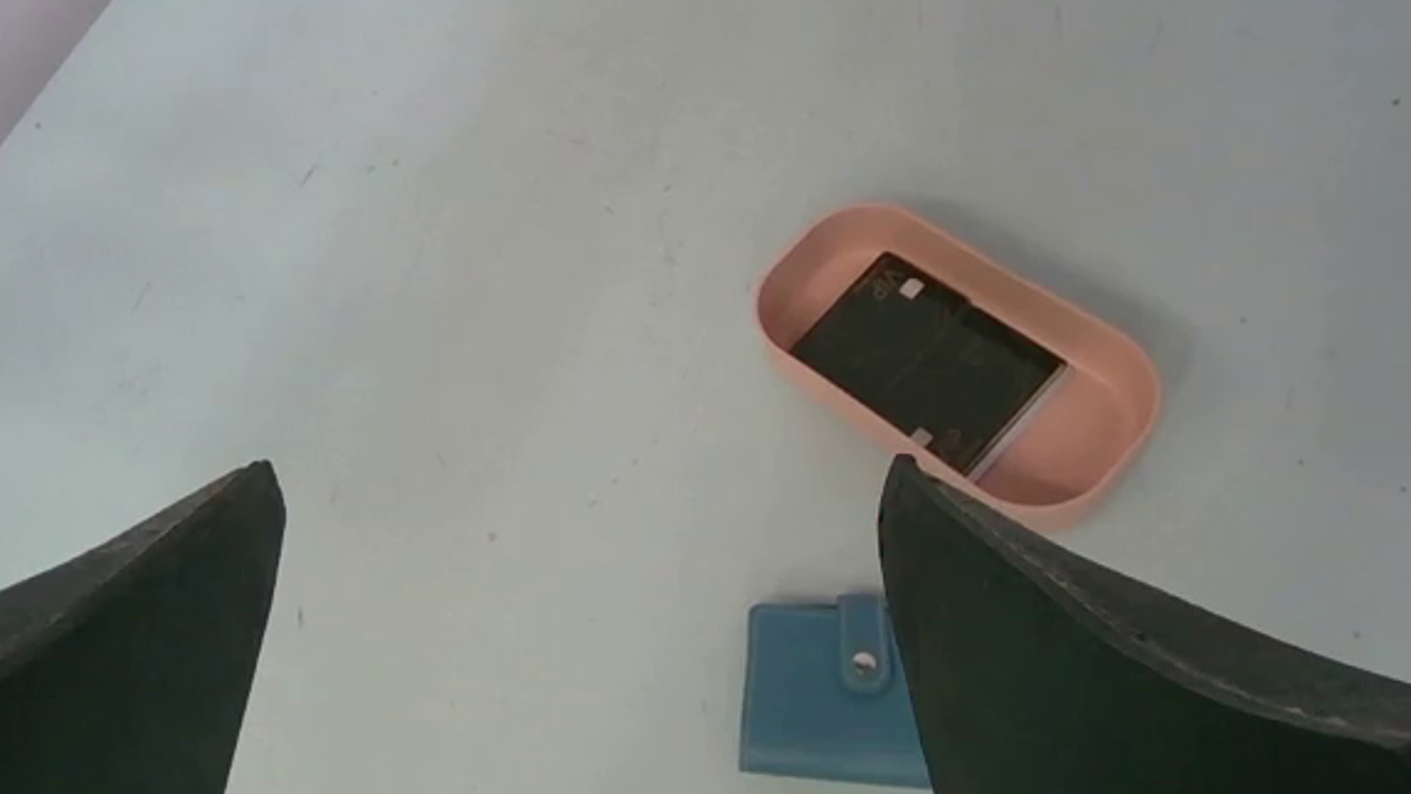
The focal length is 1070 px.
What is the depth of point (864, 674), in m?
0.455
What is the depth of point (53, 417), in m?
0.705
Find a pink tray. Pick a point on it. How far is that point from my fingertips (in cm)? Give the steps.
Where the fingertips would meet: pixel (577, 486), depth ≈ 14.9 cm
Pink tray: pixel (1076, 440), depth ≈ 49.4 cm
Ahead = object depth − fingertip depth = 49.4 − 14.9 = 34.5 cm
Right of the fingertips ≈ 22.9 cm
Down from the fingertips ≈ 1.8 cm
Distance = √(ahead² + right² + down²) = √(34.5² + 22.9² + 1.8²) = 41.4 cm
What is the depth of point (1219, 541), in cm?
46.0
